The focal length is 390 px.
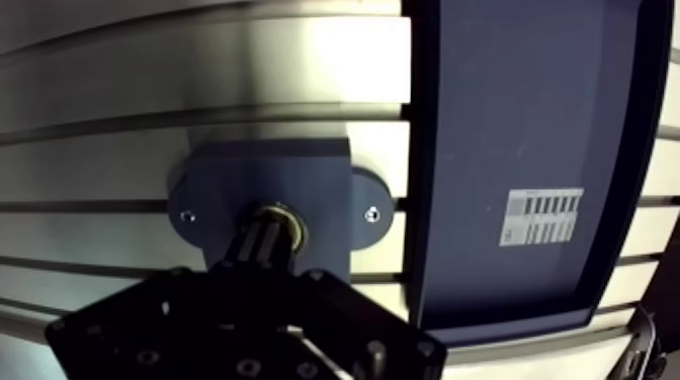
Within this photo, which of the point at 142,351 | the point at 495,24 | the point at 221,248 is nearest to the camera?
the point at 142,351

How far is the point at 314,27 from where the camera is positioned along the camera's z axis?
16.0cm

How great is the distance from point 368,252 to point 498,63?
0.399 feet

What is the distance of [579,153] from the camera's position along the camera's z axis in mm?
179

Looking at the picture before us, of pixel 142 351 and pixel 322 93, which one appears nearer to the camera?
pixel 142 351

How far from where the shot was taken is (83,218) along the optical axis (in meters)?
0.207

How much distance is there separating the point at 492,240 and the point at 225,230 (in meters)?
0.143

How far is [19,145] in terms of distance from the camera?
182 millimetres

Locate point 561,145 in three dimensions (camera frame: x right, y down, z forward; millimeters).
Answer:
(118, -29, 178)

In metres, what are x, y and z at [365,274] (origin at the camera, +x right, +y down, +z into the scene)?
(0.018, 0.045, 0.232)

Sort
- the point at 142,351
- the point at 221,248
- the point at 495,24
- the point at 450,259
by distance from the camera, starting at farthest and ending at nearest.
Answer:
the point at 450,259
the point at 221,248
the point at 495,24
the point at 142,351

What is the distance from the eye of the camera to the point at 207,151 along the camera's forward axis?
172 mm

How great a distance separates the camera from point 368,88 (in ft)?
0.567

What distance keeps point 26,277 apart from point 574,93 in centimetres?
39.3

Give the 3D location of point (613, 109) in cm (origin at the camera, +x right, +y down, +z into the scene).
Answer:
(15.1, -4.9, 16.6)

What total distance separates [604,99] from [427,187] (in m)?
0.112

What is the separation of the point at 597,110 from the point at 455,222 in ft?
0.331

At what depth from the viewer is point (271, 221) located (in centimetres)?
17.0

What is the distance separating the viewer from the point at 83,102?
0.172 m

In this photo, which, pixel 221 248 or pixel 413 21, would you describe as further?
pixel 221 248

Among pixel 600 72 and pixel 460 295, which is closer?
pixel 600 72

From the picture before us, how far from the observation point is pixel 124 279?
0.229m

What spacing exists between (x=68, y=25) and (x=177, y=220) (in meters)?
0.124
